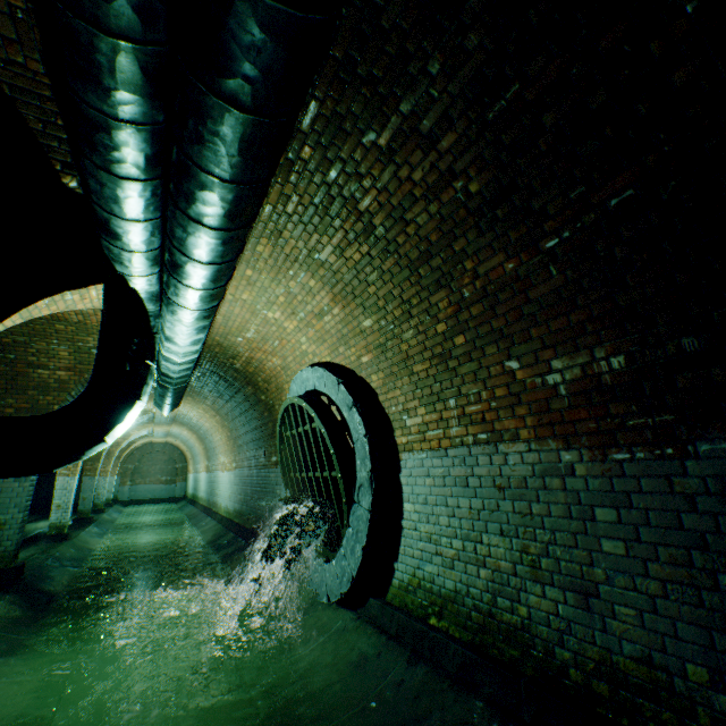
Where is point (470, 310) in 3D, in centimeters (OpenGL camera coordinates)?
(96, 47, -325)

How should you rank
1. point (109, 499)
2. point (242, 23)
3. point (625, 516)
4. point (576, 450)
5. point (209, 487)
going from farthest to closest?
1. point (109, 499)
2. point (209, 487)
3. point (576, 450)
4. point (625, 516)
5. point (242, 23)

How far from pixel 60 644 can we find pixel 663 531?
680 centimetres

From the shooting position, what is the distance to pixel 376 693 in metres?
3.24

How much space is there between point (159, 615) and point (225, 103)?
24.2 feet

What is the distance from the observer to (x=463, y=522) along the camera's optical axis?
334 centimetres

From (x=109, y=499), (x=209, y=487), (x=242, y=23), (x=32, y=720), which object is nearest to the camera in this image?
(x=242, y=23)

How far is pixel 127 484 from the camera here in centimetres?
2772

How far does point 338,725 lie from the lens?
3.01 meters

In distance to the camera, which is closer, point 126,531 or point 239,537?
point 239,537

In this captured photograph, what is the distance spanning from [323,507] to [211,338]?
409 cm

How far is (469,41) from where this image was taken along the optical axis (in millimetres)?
2154

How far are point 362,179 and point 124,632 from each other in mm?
6970

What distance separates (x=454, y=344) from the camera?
11.5 feet

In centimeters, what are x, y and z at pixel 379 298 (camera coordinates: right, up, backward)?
(19, 72, -410)

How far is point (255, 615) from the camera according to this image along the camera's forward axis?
5.40m

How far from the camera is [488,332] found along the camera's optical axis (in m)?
3.15

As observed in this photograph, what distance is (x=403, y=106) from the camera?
2.58 m

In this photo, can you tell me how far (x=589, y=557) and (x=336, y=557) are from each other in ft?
10.9

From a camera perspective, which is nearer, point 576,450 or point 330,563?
point 576,450

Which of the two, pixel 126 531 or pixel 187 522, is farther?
pixel 187 522

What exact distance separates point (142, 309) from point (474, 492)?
416cm

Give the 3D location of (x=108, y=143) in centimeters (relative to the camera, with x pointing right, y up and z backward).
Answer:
(-162, 140, -231)
